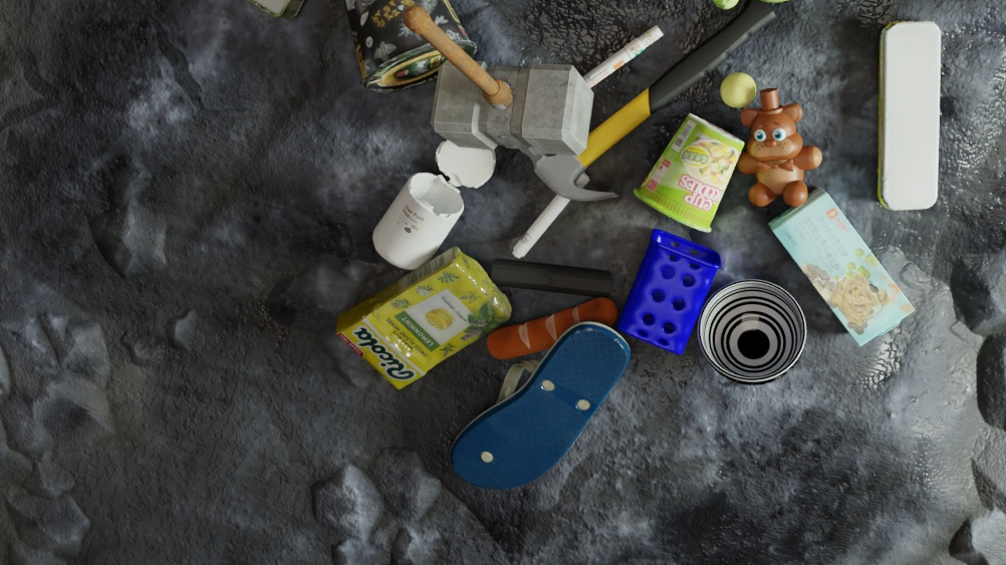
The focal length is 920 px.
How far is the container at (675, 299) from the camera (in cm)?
106.6
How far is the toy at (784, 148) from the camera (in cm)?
102.7
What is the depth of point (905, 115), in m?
1.006
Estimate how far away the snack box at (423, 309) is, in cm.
110.6
